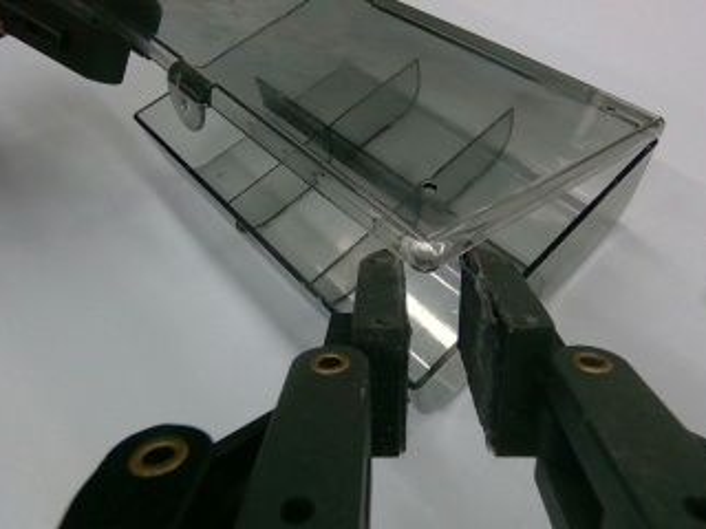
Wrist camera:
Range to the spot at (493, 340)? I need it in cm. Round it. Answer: ~8 centimetres
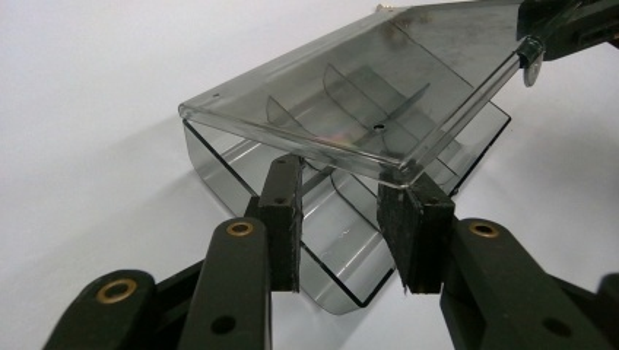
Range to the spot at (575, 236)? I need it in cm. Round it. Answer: ~24 centimetres
